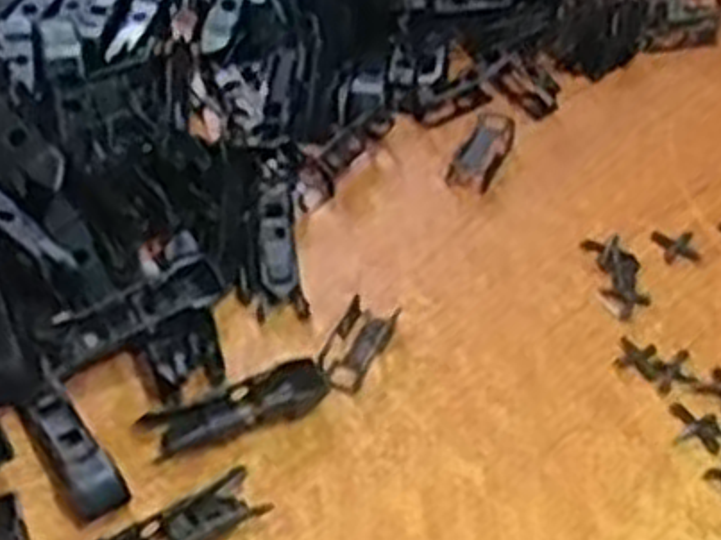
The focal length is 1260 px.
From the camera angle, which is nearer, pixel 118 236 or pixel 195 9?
pixel 118 236

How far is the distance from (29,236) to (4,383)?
0.063m

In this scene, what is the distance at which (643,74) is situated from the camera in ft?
1.991

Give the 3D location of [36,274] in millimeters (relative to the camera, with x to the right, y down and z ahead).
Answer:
(-122, 2, 482)

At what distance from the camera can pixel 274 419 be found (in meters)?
0.467

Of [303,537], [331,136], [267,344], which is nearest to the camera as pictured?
[303,537]

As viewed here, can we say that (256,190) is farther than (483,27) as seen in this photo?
No

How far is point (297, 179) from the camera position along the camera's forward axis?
1.793 feet

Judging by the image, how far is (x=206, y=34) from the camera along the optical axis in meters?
0.598

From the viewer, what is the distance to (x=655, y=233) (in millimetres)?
535

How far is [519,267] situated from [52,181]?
0.191m

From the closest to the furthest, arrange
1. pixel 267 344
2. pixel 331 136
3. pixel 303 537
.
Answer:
pixel 303 537
pixel 267 344
pixel 331 136

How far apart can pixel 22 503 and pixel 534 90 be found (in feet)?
0.970

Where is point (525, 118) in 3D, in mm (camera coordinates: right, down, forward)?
(76, -70, 579)

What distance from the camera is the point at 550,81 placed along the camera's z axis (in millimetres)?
590

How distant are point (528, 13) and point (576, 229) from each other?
0.439 feet

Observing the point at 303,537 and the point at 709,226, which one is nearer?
the point at 303,537

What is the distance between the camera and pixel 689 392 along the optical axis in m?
0.474

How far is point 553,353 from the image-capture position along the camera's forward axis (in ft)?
1.603

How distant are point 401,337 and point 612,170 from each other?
13.6cm

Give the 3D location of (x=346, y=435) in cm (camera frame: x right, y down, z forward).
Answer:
(-0.5, 6.1, 46.4)

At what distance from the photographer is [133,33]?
1.972 feet

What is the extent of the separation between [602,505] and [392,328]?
10.9 centimetres
